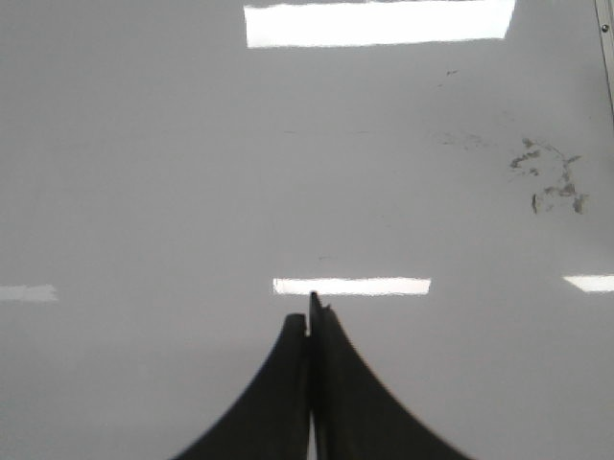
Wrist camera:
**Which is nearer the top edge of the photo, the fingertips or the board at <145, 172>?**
the board at <145, 172>

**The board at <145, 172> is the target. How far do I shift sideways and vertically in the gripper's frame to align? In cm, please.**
12.5 left and 2.2 down

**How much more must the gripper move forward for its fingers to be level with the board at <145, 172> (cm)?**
25.0

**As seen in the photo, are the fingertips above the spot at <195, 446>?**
yes

